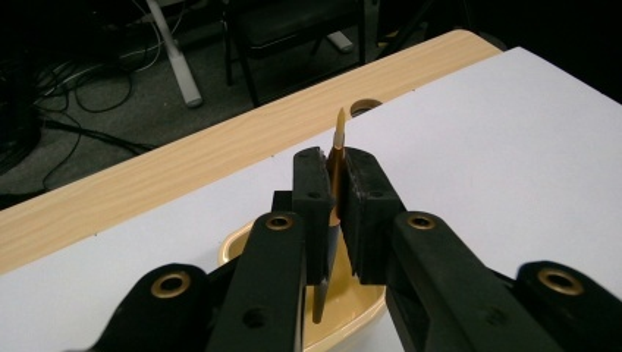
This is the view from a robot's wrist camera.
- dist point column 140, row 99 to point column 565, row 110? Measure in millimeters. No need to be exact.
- The distance is about 1518 mm.
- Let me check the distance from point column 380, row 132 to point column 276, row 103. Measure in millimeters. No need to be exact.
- roughly 158 mm
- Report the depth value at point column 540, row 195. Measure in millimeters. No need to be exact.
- It's roughly 321 mm from the lens.
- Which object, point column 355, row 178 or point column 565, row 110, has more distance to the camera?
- Probably point column 565, row 110.
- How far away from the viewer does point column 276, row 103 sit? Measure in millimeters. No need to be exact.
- 449 mm from the camera.
